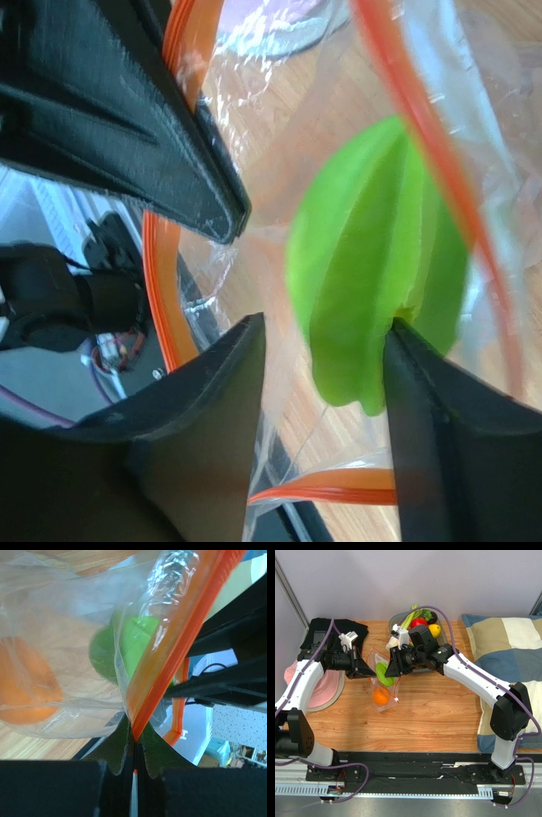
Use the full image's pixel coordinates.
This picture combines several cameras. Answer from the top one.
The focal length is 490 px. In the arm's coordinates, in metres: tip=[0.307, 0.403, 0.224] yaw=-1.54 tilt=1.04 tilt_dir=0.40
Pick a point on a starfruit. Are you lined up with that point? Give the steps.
Starfruit: at (366, 272)
Going straight down, the gripper lands at: (483, 308)
Offset right in the picture ≈ 0.024 m (measured in the arm's xy plane; from this camera angle, the point appears left of the landing spot)
Offset up in the picture ≈ 0.014 m
Picture right, in the arm's axes = (cos(yaw), sin(yaw)) = (cos(-1.54), sin(-1.54)) = (0.031, -1.000)
Picture up, in the arm's axes = (-sin(yaw), cos(yaw)) = (1.000, 0.031)
Move = offset right · picture right + offset up · picture up = 0.024 · (0.031, -1.000) + 0.014 · (1.000, 0.031) = (0.015, -0.024) m
Target = tip + move = (0.307, 0.403) + (0.015, -0.024) = (0.322, 0.379) m
Distance to move = √(0.015² + (-0.024)²) = 0.028 m
Lined up (within 0.02 m)? 0.028 ≥ 0.02, so no
